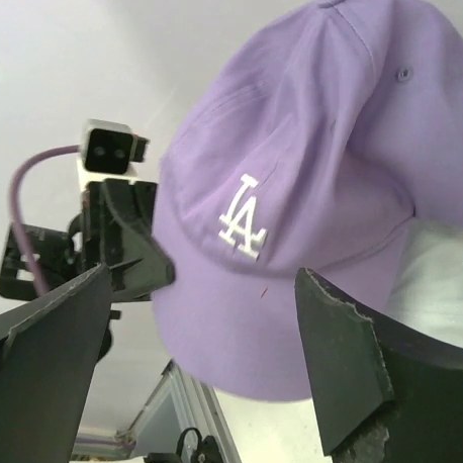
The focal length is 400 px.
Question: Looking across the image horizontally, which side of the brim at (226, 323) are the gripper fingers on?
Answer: left

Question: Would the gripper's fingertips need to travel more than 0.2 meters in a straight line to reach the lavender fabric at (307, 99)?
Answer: no

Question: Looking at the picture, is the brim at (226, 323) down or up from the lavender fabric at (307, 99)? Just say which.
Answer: down

